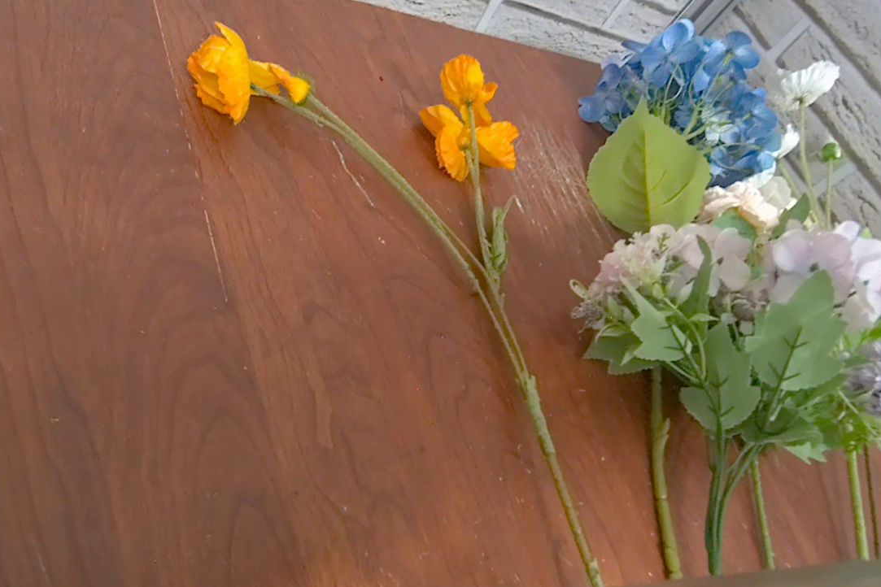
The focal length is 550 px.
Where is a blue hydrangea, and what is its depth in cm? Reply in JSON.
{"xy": [678, 73], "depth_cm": 49.5}
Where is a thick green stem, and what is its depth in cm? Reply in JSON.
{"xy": [315, 110], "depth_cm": 37.0}
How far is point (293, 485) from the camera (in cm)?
24.4
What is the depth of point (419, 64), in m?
0.459
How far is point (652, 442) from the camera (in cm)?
36.1
